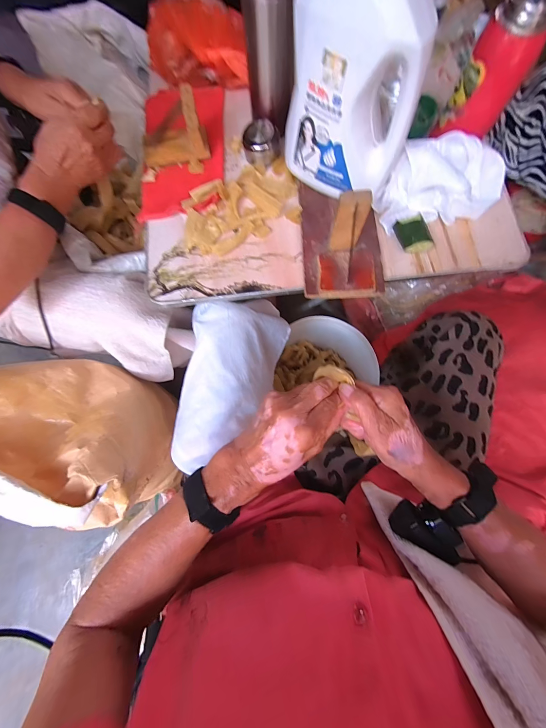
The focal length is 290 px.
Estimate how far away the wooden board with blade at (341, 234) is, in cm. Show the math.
Opposite edges: (343, 193), (342, 298)
Physical size ≈ 14.7 cm
Size in pixels = √((343 − 342)² + (298 − 193)²) = 105 px
Distance = focal length × physical size ÷ size in pixels = 290 × 14.7 ÷ 105 = 40.6 cm
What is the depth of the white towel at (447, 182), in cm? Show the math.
Opposite edges: (373, 202), (505, 174)
Physical size ≈ 20.7 cm
Size in pixels = √((505 − 373)² + (202 − 174)²) = 135 px
Distance = focal length × physical size ÷ size in pixels = 290 × 20.7 ÷ 135 = 44.5 cm
